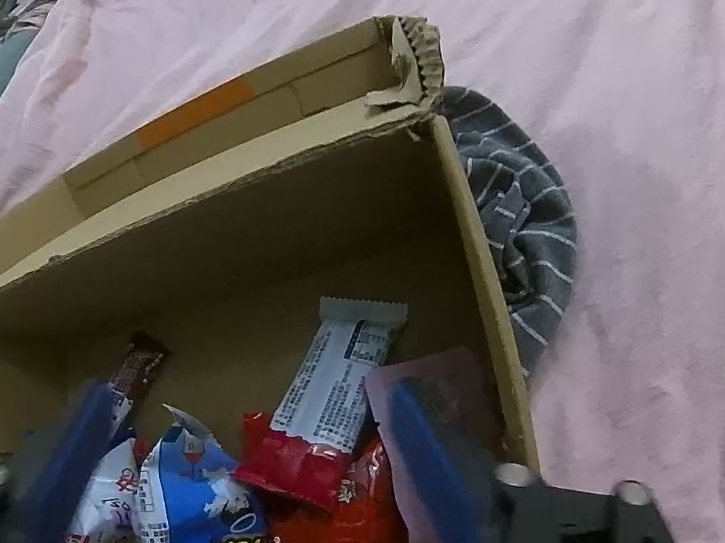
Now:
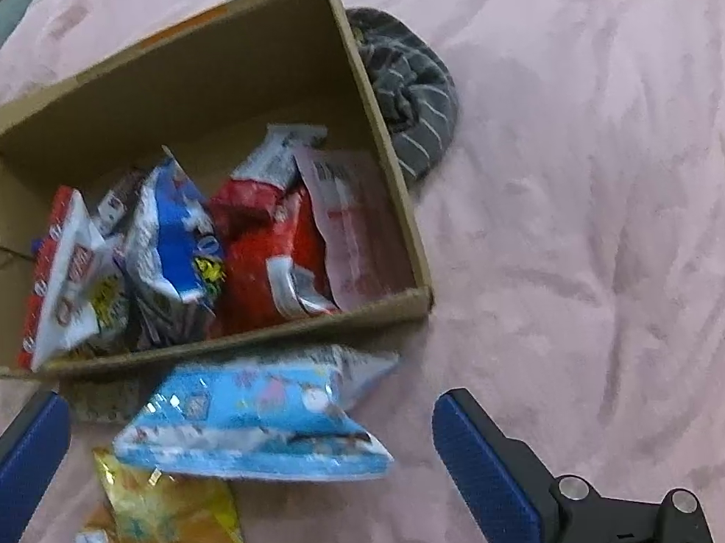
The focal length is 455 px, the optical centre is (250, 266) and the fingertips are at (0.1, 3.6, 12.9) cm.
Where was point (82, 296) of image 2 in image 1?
out of view
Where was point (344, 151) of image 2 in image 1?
[435, 353]
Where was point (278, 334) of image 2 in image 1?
out of view
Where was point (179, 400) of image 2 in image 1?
out of view
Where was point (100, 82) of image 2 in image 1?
[86, 256]
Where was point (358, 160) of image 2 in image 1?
[455, 365]
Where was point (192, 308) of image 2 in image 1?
out of view
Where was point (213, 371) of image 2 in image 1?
out of view
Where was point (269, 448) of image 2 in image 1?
out of view
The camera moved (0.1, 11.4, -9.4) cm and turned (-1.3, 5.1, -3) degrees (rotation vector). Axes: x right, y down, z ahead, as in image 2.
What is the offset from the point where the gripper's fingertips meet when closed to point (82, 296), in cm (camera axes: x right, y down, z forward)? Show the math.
Same point in image 1: out of view, so can't triangulate
Depth ≈ 25.3 cm
Right of the camera ≈ -9.9 cm
Down from the camera ≈ 1.7 cm
Offset = (right, down, depth) - fingertips = (-9.9, 1.7, 25.3) - (0.1, 3.6, 12.9) = (-10.0, -1.9, 12.4) cm
Between the fingers? no
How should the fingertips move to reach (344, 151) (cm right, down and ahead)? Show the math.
Same point in image 1: (435, 353)
Lens distortion: large, but it mostly cancels out here
Corrected for the turn = (435, 353) rotated by (1.3, -5.1, 3) degrees = (384, 348)
Disparity in y = 348 - 151 = 197 px
Pixels from centre = 348 - 266 = 82 px
Depth = (focal length · move down - pixels from centre · move ahead) / disparity = (455 · 11.4 - 82 · (-9.4)) / 197 = (5187 - (-770.8)) / 197 = 5957.8 / 197 = 30.2 cm
Right of the camera ≈ 6.5 cm
Down from the camera ≈ -8.0 cm
Offset = (right, down, depth) - fingertips = (6.5, -8.0, 30.2) - (0.1, 3.6, 12.9) = (6.4, -11.6, 17.3) cm
Between the fingers? no
